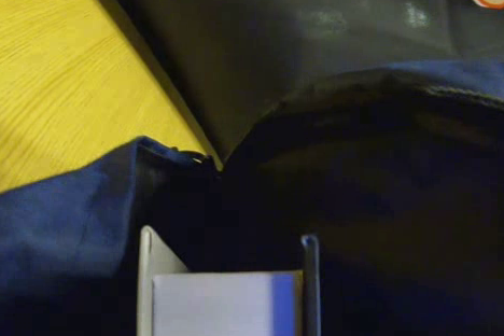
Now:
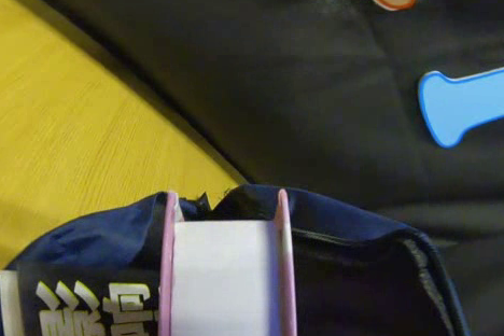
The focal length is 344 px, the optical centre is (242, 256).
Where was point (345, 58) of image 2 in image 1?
[413, 40]
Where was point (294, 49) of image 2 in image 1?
[355, 13]
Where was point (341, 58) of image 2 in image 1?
[409, 39]
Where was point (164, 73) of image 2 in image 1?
[168, 14]
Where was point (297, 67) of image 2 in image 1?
[352, 36]
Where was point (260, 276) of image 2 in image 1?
moved
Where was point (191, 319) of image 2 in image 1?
moved
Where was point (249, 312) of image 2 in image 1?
moved
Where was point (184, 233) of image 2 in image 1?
moved
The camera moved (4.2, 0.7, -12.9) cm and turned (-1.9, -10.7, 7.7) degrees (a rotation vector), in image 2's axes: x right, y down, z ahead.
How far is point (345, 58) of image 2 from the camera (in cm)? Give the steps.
Same point in image 1: (413, 40)
Lens distortion: too large to triangulate
Depth ≈ 30.7 cm
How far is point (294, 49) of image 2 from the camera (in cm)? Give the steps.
Same point in image 1: (355, 13)
Lens distortion: too large to triangulate
Depth ≈ 31.1 cm
